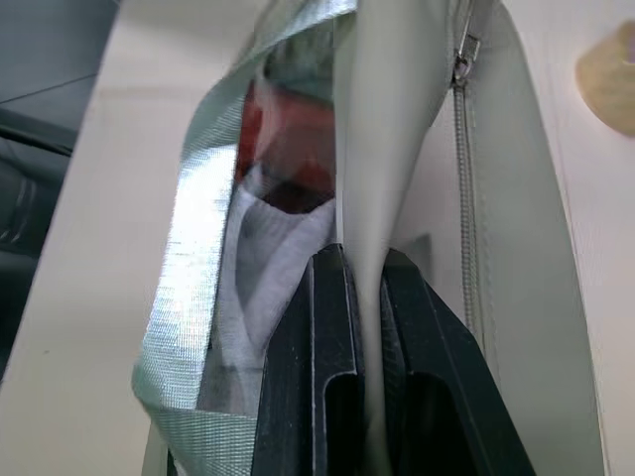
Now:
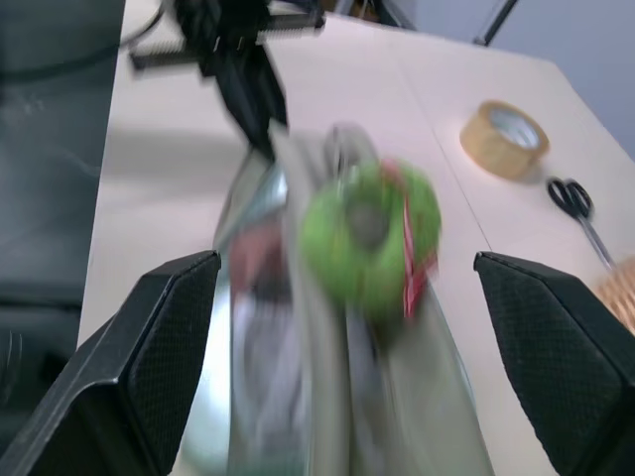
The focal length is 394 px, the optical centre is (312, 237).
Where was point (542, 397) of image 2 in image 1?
on the gripper
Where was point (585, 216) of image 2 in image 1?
out of view
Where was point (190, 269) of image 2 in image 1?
on the gripper
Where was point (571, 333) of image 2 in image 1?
on the gripper
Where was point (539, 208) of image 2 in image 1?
out of view
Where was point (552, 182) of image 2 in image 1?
out of view
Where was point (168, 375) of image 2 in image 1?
on the gripper
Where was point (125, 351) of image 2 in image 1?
on the gripper
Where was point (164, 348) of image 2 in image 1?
on the gripper
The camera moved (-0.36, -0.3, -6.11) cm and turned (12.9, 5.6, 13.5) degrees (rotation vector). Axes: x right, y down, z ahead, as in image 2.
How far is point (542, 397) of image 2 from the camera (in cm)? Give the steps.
Match in image 1: it moves with the camera, so can't triangulate
Depth ≈ 7.4 cm
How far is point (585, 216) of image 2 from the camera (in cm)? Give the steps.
Match in image 1: out of view, so can't triangulate
Depth ≈ 49.1 cm
